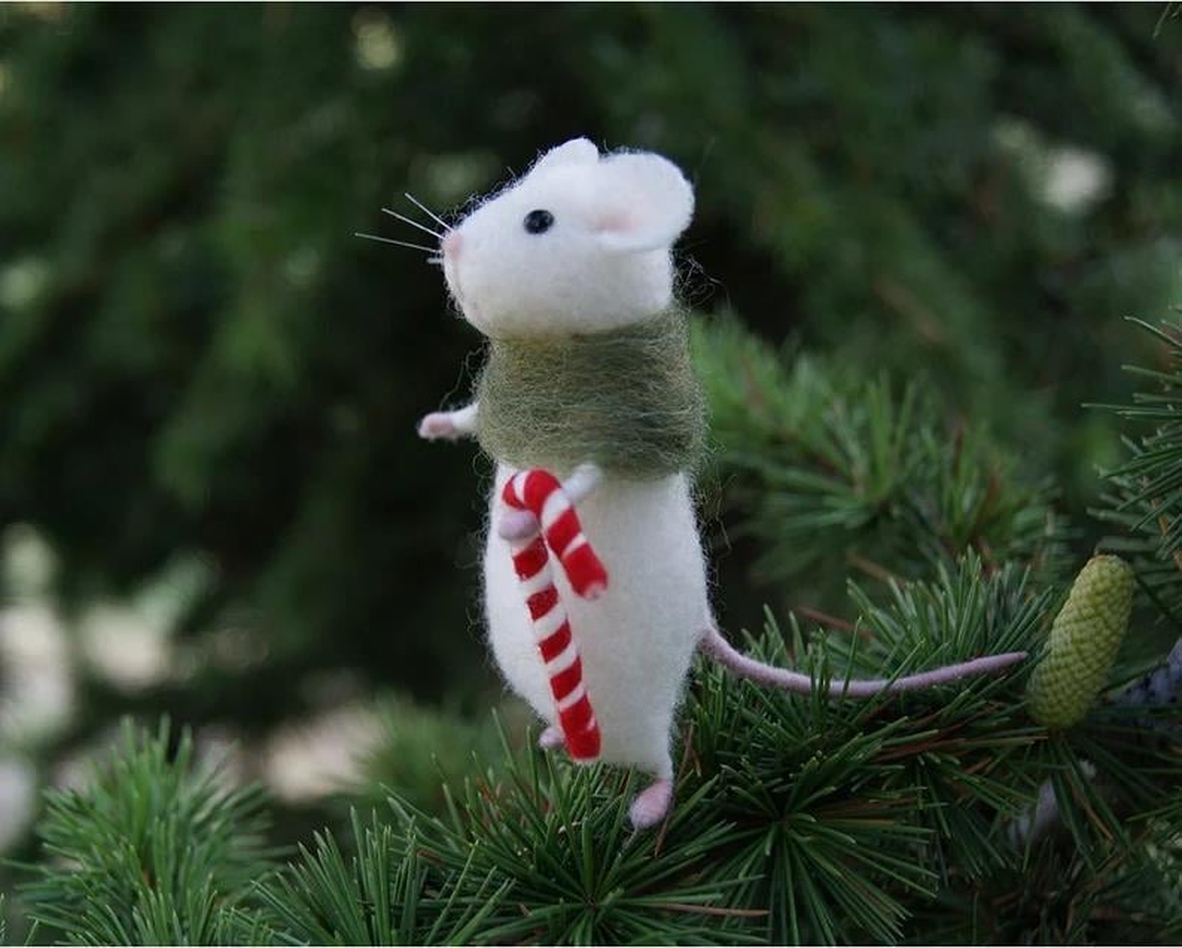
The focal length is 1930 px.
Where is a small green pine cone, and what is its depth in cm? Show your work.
Position in the image: (1083, 643)
Edges: (1047, 726), (1118, 557)
Apparent size = √((1118 − 1047)² + (726 − 557)²) = 183 px
Real size ≈ 3.0 cm
Depth = focal length × real size ÷ apparent size = 1930 × 3.0 ÷ 183 = 31.6 cm
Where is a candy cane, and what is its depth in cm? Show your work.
Position in the image: (550, 603)
Edges: (538, 469), (585, 761)
Apparent size = √((585 − 538)² + (761 − 469)²) = 296 px
Real size ≈ 4.7 cm
Depth = focal length × real size ÷ apparent size = 1930 × 4.7 ÷ 296 = 30.6 cm
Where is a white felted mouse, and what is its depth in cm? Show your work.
Position in the image: (593, 460)
Edges: (551, 151), (652, 823)
Apparent size = √((652 − 551)² + (823 − 151)²) = 680 px
Real size ≈ 11.2 cm
Depth = focal length × real size ÷ apparent size = 1930 × 11.2 ÷ 680 = 31.8 cm
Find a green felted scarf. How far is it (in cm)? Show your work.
Position in the image: (596, 399)
Edges: (480, 402), (703, 399)
Apparent size = √((703 − 480)² + (402 − 399)²) = 223 px
Real size ≈ 3.7 cm
Depth = focal length × real size ÷ apparent size = 1930 × 3.7 ÷ 223 = 32.0 cm
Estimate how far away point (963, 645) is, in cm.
33.5
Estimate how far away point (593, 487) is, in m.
0.309
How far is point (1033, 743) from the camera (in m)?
0.332
